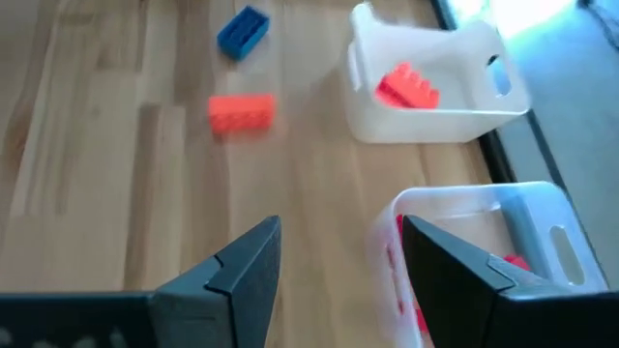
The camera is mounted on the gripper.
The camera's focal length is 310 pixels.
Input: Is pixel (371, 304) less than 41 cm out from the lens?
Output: Yes.
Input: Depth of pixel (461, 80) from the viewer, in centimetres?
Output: Roughly 44.8 cm.
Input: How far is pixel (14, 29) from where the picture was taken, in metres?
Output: Roughly 0.313 m.
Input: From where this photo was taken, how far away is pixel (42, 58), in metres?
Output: Roughly 0.310 m.
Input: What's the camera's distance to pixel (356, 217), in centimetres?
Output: Roughly 33.2 cm.
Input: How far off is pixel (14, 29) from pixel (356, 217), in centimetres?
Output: Roughly 39.7 cm.
